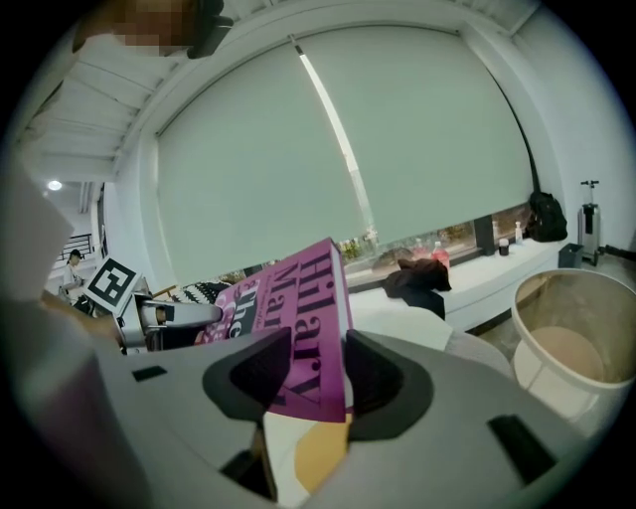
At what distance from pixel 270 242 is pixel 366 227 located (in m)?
0.569

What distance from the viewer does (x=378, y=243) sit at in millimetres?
720

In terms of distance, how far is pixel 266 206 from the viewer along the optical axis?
0.858 meters

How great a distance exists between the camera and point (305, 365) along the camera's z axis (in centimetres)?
9.8

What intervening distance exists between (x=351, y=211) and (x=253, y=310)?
0.742m

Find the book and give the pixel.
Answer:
(297, 297)

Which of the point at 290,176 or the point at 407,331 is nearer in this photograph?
the point at 407,331

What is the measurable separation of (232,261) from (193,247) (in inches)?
17.69

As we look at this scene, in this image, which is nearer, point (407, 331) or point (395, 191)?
point (407, 331)

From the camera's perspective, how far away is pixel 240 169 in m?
0.843

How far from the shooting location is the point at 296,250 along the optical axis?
2.849 feet

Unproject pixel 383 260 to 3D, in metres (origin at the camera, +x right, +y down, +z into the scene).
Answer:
(0.429, 0.043, 0.960)

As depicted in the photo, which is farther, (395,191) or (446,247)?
(446,247)

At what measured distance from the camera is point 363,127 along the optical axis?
0.676 metres

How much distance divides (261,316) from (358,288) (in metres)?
0.883

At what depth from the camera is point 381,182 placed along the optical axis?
71.9cm

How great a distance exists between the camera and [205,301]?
568 mm

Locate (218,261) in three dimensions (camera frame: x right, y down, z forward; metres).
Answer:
(-0.766, 0.055, 1.005)
